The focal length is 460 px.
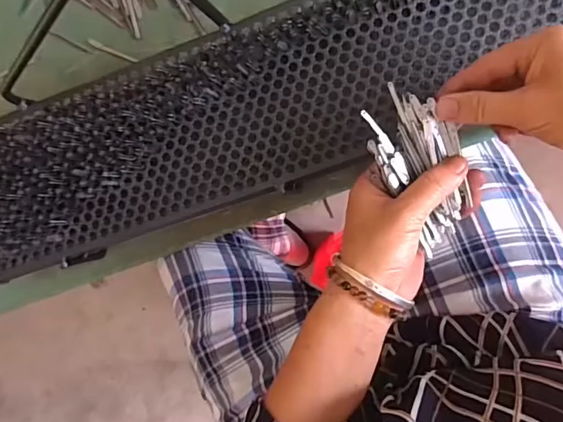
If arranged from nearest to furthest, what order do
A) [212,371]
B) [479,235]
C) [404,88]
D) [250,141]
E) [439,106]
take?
[439,106]
[404,88]
[250,141]
[479,235]
[212,371]

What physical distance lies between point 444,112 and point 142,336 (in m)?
1.090

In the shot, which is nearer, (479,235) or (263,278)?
(479,235)

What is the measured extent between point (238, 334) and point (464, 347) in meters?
0.242

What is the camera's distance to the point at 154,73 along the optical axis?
1.297 feet

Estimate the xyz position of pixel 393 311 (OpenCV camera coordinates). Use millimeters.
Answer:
(72, 63, 296)

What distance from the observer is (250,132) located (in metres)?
0.388

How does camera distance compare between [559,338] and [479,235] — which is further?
[479,235]

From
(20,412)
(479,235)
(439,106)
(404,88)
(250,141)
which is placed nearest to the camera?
(439,106)

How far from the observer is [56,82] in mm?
511

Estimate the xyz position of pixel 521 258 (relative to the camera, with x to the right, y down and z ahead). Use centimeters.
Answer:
(23.0, 4.5, 42.7)

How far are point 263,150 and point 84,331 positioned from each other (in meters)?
1.019

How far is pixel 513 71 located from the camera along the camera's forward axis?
0.912 ft

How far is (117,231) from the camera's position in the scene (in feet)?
1.405

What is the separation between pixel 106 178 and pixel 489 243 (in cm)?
35.5

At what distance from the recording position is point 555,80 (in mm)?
250

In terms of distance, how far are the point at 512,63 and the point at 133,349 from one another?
3.821 ft

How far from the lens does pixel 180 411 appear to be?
4.009 feet

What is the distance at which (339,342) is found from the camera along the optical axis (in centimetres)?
30.6

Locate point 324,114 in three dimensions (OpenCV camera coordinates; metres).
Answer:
(0.036, -0.080, 0.370)

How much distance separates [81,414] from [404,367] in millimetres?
1149

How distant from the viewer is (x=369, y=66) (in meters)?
0.355

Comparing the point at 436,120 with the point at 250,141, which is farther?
the point at 250,141
